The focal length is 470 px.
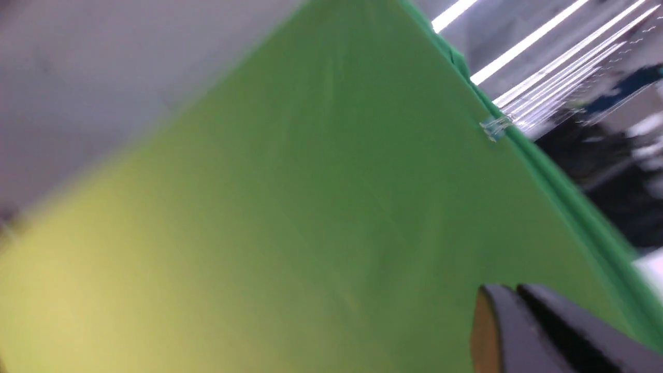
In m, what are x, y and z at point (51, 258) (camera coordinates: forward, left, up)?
(0.771, 0.474, -0.104)

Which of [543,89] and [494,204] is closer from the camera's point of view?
[494,204]

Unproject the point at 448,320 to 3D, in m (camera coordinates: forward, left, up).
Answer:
(0.672, -0.153, -0.179)

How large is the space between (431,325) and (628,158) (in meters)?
2.972

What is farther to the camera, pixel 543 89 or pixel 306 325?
pixel 543 89

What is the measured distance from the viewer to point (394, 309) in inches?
26.62

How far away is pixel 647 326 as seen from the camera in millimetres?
648

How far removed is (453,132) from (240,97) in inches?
12.63

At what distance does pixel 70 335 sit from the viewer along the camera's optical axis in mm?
759

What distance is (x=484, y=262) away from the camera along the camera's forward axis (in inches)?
26.27

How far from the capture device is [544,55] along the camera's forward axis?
10.320ft

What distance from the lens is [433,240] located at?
671 millimetres

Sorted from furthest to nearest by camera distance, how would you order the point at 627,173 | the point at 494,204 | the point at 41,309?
the point at 627,173 → the point at 41,309 → the point at 494,204

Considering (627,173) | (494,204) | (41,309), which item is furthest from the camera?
(627,173)

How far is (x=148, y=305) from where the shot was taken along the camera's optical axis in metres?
0.739

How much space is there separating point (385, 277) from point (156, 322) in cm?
36.5

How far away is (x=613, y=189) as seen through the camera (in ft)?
9.839

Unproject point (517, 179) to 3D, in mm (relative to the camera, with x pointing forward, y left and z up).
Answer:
(663, -248, 22)

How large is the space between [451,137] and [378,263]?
0.692 ft

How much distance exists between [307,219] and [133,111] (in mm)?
1458

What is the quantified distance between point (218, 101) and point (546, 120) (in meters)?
2.926

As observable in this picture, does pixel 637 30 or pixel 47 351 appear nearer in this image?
pixel 47 351

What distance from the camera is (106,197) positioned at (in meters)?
0.753
